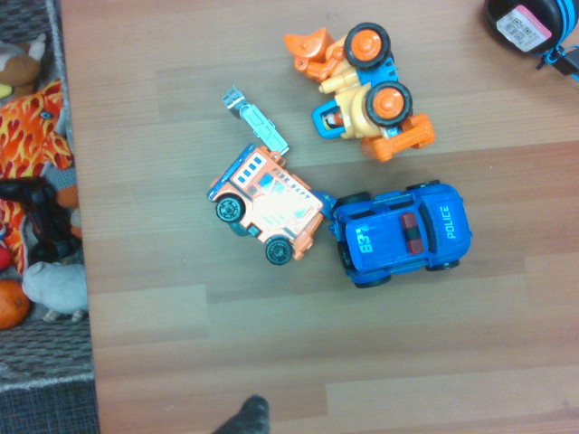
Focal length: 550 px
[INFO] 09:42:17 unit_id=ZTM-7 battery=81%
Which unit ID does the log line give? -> The unit ID in the log line is ZTM-7.
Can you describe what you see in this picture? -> Three toy vehicles sit on a wooden surface, with a grey fabric area holding assorted toys on the left and a dark round object with a white label in the top right corner.
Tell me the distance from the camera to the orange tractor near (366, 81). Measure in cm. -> 39.1cm
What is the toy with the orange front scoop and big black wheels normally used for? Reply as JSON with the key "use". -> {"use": "pretend play, such as scooping and digging like a construction vehicle"}
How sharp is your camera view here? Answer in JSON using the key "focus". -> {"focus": "slightly soft and grainy, but the main objects are still recognisable"}
